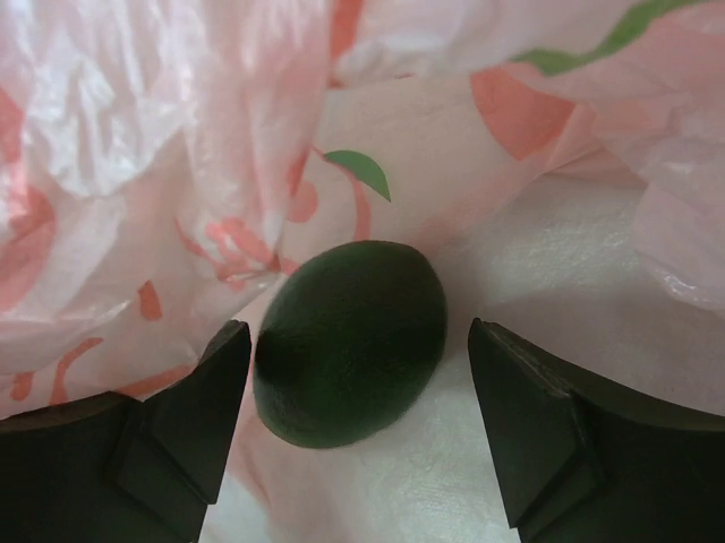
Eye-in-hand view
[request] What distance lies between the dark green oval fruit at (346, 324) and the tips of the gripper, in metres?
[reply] roughly 0.017 meters
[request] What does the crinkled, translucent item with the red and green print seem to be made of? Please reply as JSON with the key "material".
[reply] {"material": "thin plastic"}
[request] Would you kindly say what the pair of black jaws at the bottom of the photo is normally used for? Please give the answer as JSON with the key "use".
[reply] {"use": "grasping and holding objects"}
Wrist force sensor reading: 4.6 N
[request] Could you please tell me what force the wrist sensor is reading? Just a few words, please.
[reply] 4.6 N
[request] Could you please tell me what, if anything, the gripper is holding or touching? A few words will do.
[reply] Nothing clearly; its jaws are open
